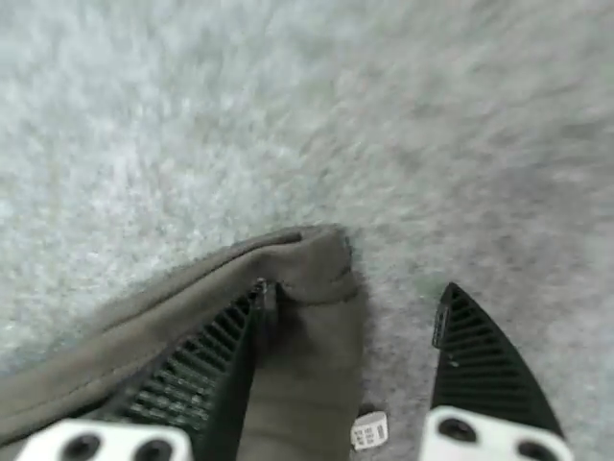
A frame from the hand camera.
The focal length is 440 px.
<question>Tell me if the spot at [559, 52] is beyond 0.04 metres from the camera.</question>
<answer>yep</answer>
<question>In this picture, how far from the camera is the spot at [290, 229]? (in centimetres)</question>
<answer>The depth is 11.4 centimetres.</answer>
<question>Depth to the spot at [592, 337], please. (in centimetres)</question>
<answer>12.9 centimetres from the camera.</answer>
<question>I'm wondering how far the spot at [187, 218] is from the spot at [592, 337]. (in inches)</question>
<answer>Estimated: 4.8 inches.</answer>
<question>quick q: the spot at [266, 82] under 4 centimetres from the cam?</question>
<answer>nope</answer>
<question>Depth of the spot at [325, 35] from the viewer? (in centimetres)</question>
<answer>Its depth is about 9.6 centimetres.</answer>
